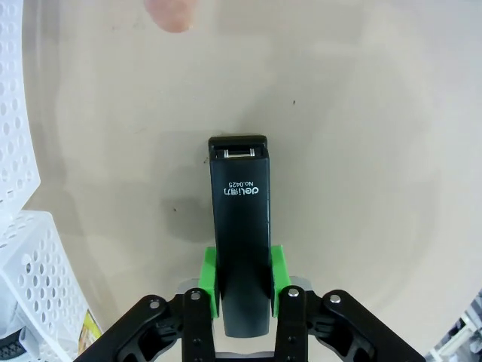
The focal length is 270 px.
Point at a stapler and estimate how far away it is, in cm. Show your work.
Location: (239, 225)
Opposite edges: (215, 237), (269, 235)
Size in the image = √((269 - 215)² + (237 - 235)²) = 54 px
True size ≈ 2.5 cm
Depth = focal length · true size / size in the image = 270 · 2.5 / 54 = 12.5 cm
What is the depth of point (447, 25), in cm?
11.9
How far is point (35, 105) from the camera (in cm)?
13.1
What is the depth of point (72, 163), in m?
0.151
